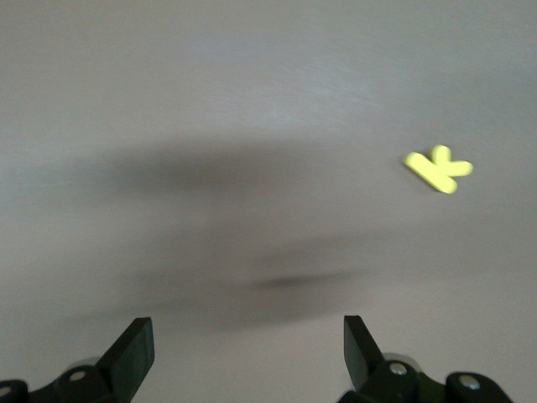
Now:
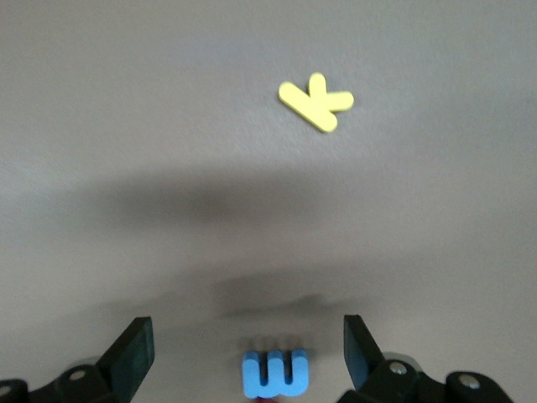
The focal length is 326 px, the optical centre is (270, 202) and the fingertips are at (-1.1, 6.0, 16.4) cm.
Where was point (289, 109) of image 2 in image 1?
[412, 172]
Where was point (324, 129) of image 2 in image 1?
[445, 192]
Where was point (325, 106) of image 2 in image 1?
[448, 173]
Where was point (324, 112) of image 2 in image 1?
[447, 179]
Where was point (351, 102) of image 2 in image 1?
[470, 169]
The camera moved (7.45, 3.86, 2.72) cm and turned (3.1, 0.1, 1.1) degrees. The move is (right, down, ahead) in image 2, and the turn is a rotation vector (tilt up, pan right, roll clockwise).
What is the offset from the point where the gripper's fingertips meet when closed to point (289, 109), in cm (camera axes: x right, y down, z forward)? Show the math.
Match in image 1: (412, 172)
Lens distortion: small
Without the rotation = (412, 172) rotated by (-3.1, -0.1, -1.1) degrees = (410, 187)
Parallax in x = 410 − 289 = 121 px
Pixels from centre = 410 − 270 = 140 px
Depth = (focal length × move right − pixels from centre × move ahead) ÷ parallax = (326 × 7.45 − 140 × 2.72) ÷ 121 = (2428.7 − 380.8) ÷ 121 = 2047.9 ÷ 121 = 16.9 cm
Right of the camera = (x − centre x) × depth ÷ focal length = (289 − 270) × 16.9 ÷ 326 = 1.0 cm
Down from the camera = (y − centre y) × depth ÷ focal length = (109 − 202) × 16.9 ÷ 326 = -4.8 cm
Offset = (right, down, depth) − fingertips = (1.0, -4.8, 16.9) − (-1.1, 6.0, 16.4) = (2.1, -10.8, 0.5) cm
Between the fingers? no
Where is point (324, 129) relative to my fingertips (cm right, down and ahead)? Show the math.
Match in image 1: (445, 192)
Lens distortion: small
Without the rotation = (445, 192) rotated by (-3.1, -0.1, -1.1) degrees = (444, 206)
Parallax in x = 444 − 324 = 120 px
Pixels from centre = 444 − 270 = 174 px
Depth = (focal length × move right − pixels from centre × move ahead) ÷ parallax = (326 × 7.45 − 174 × 2.72) ÷ 120 = (2428.7 − 473.28) ÷ 120 = 1955.42 ÷ 120 = 16.3 cm
Right of the camera = (x − centre x) × depth ÷ focal length = (324 − 270) × 16.3 ÷ 326 = 2.7 cm
Down from the camera = (y − centre y) × depth ÷ focal length = (129 − 202) × 16.3 ÷ 326 = -3.7 cm
Offset = (right, down, depth) − fingertips = (2.7, -3.7, 16.3) − (-1.1, 6.0, 16.4) = (3.8, -9.7, -0.1) cm
Between the fingers? no
